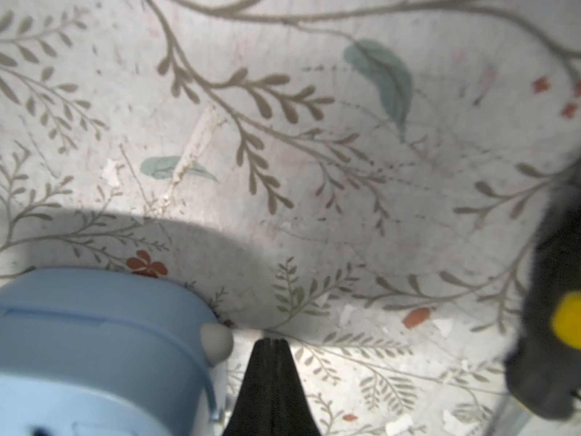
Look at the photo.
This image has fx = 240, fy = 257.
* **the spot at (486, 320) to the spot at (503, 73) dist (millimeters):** 79
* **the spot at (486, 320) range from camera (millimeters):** 97
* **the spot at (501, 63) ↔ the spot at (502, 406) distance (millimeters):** 129
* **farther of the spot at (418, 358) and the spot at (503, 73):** spot at (418, 358)
